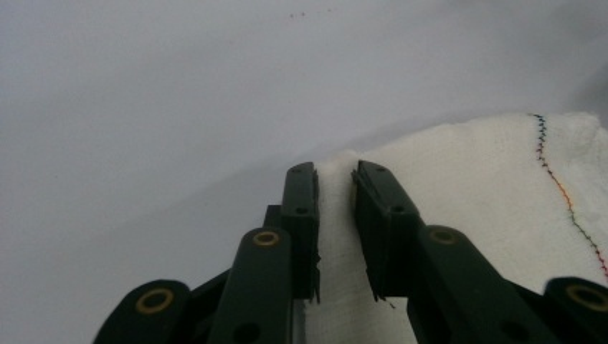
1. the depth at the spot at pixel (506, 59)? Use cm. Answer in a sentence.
The spot at pixel (506, 59) sits 17.0 centimetres from the camera.
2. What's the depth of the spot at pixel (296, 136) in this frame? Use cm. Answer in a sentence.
The depth of the spot at pixel (296, 136) is 12.8 centimetres.
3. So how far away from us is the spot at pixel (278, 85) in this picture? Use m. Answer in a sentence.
From the viewpoint of this photo, the spot at pixel (278, 85) is 0.137 metres away.
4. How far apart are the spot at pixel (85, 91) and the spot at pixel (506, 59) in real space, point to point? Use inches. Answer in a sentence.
The 3D distance between the spot at pixel (85, 91) and the spot at pixel (506, 59) comes to 8.1 inches.
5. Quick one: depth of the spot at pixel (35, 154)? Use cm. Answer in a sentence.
Measured from the camera, the spot at pixel (35, 154) is 10.8 centimetres away.
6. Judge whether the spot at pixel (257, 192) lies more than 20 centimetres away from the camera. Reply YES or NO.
NO
